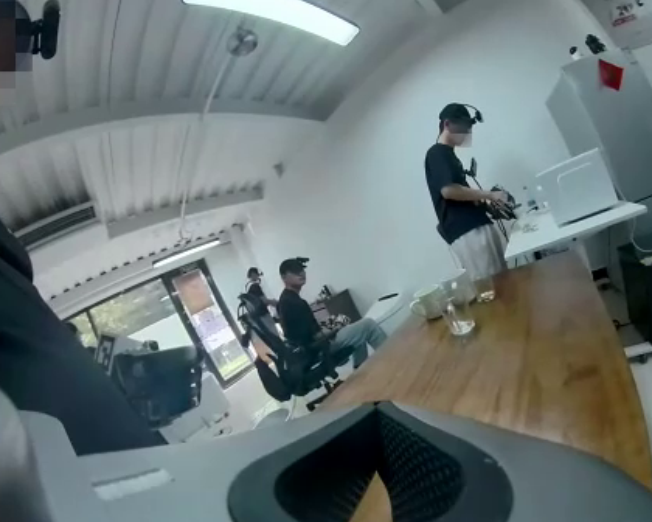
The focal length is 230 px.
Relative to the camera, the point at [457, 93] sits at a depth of 1.57 m.
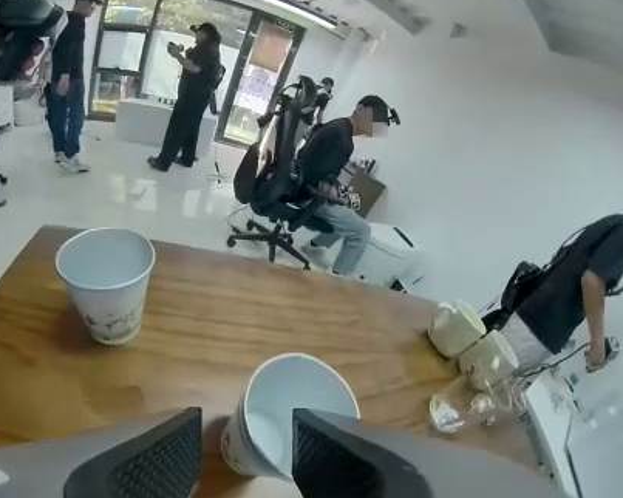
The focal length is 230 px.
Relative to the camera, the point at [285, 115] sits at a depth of 1.25 m.
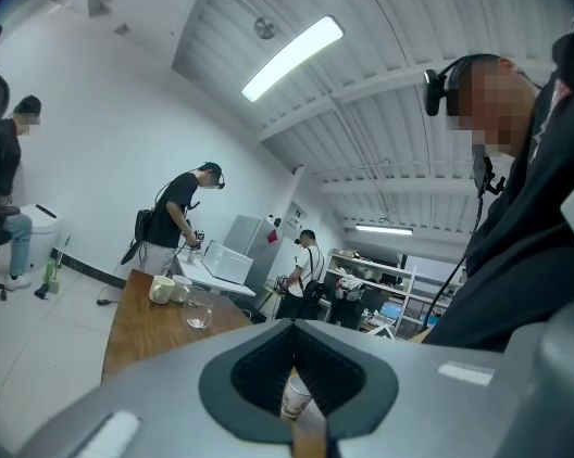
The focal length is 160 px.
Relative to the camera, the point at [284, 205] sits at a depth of 2.77 m.
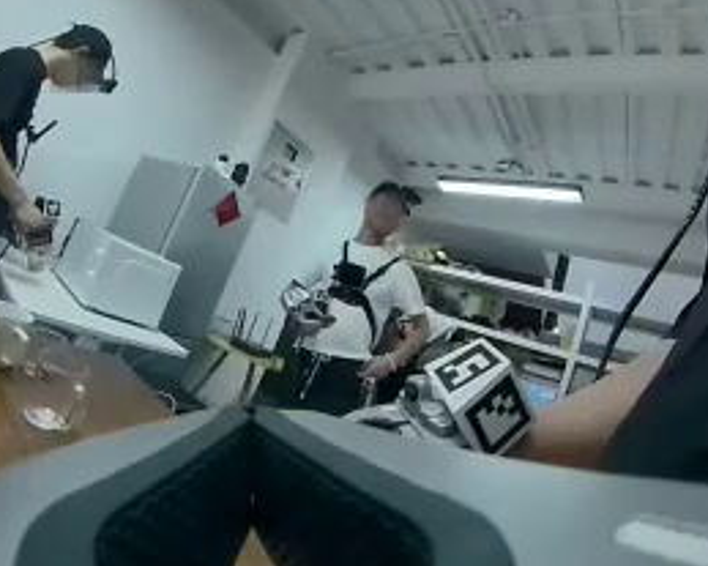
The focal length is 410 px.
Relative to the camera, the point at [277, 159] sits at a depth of 2.71 m.
